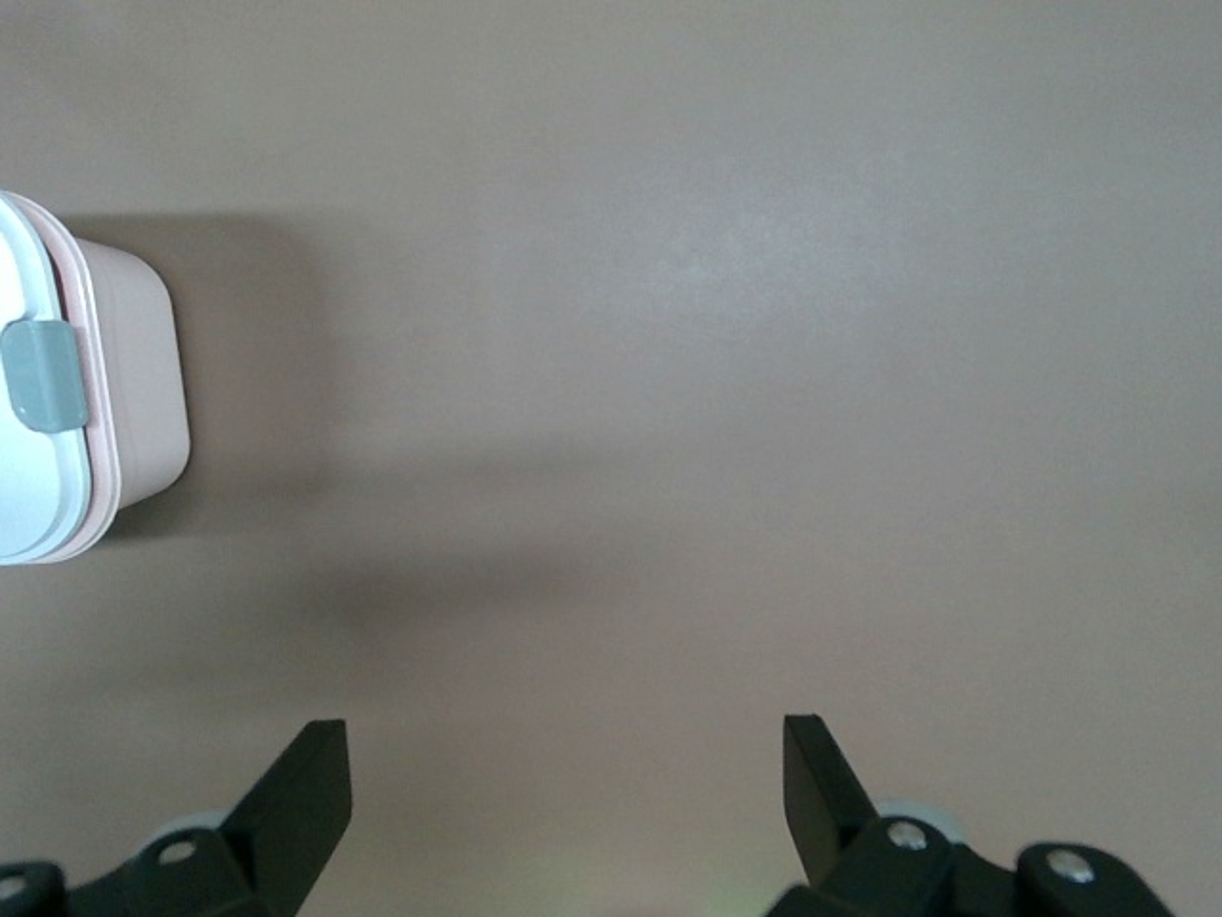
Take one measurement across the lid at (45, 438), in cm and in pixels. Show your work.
Real span ≈ 18.7 cm
Opposite edges: (45, 255), (45, 553)
Apparent span = 553 - 255 = 298 px
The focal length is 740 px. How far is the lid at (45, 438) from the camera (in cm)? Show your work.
Distance = focal length · real span / apparent span = 740 · 18.7 / 298 = 46.4 cm
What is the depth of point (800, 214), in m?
0.574
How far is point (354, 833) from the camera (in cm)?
66.9
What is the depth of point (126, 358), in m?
0.492
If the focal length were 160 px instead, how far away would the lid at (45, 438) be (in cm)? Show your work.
Distance = focal length · real span / apparent span = 160 · 18.7 / 298 = 10.0 cm
